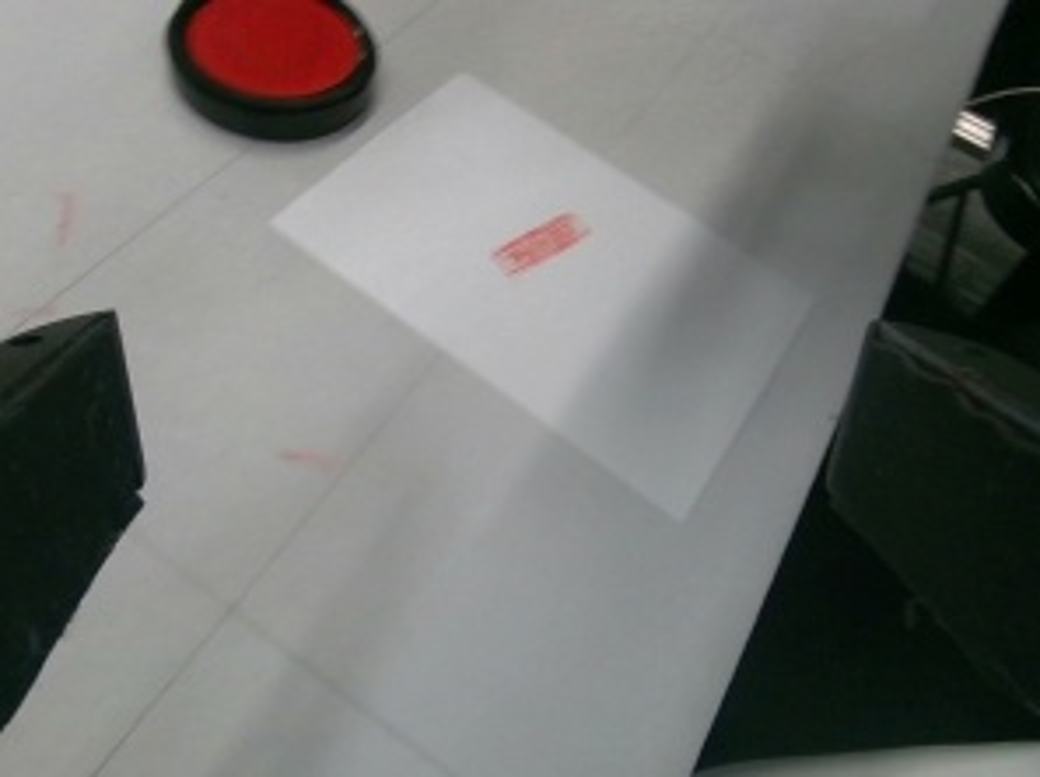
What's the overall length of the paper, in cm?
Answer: It comes to about 14.6 centimeters.
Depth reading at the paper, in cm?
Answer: It's 23.9 centimeters away.
